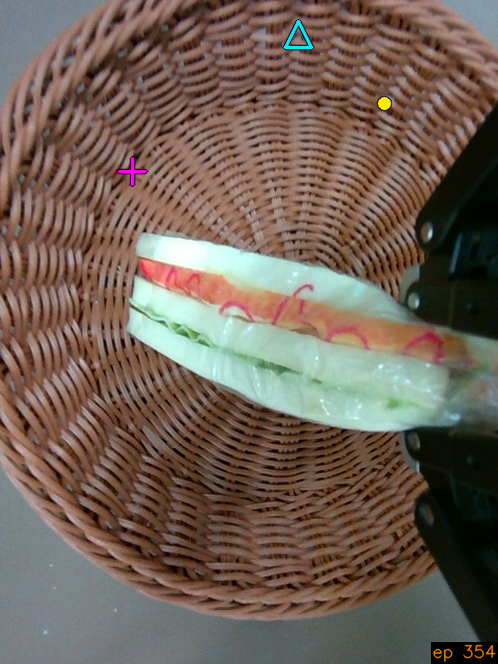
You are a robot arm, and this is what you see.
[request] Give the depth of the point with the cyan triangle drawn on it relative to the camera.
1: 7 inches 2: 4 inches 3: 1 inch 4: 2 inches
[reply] 1
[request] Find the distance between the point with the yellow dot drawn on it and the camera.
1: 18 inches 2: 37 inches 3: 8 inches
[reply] 3
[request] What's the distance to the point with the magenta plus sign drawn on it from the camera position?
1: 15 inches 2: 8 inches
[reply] 2
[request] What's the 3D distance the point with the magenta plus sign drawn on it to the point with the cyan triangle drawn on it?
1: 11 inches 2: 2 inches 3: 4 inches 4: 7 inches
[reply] 3
